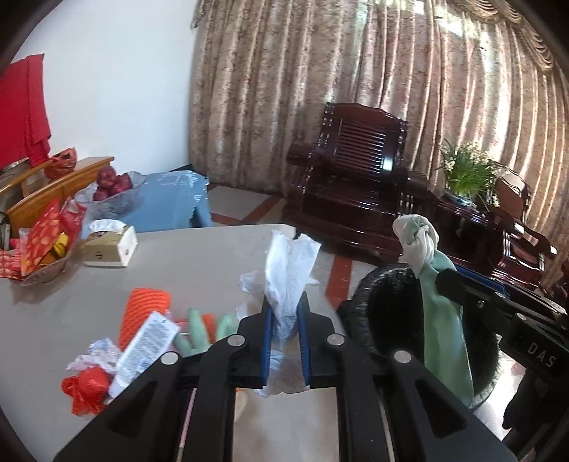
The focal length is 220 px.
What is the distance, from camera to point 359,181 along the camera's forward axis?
1613 millimetres

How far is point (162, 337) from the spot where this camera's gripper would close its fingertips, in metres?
0.195

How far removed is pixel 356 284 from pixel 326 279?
0.563 ft

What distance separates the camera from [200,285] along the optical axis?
357 millimetres

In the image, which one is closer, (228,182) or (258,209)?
(258,209)

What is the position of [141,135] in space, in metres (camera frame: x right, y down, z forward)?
(-1.359, -1.005, 1.551)

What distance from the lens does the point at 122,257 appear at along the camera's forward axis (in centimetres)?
34.7

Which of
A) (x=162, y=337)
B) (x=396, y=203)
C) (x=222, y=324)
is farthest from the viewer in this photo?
(x=396, y=203)

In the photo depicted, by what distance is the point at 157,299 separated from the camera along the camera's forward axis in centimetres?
26.9

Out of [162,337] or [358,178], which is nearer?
[162,337]

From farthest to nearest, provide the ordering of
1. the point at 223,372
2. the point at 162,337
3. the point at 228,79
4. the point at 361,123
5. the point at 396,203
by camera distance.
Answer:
1. the point at 228,79
2. the point at 361,123
3. the point at 396,203
4. the point at 162,337
5. the point at 223,372

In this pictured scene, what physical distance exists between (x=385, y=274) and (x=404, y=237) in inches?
11.17

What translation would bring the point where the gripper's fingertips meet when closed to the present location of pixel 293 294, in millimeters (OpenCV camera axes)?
(5, -8, -22)

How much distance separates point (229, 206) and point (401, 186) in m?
1.351

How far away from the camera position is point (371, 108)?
56.23 inches

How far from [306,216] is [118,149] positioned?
1.702 m

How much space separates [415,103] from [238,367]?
210.1 centimetres

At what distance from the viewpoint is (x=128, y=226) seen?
1.264ft

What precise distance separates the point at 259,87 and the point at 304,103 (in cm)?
46.7

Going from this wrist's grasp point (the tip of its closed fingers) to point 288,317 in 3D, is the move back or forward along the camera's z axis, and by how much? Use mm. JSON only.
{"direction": "back", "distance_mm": 25}

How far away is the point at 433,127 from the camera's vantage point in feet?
4.432

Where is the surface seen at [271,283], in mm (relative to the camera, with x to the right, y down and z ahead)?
(-7, 20, 106)

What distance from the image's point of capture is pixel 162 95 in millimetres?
1561

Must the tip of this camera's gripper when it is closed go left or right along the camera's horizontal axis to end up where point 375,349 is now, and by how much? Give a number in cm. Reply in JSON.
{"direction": "right", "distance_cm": 12.1}

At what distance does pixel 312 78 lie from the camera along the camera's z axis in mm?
1521

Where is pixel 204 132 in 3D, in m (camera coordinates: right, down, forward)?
(-0.888, -1.212, 2.063)

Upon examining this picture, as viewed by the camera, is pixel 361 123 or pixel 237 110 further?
pixel 237 110
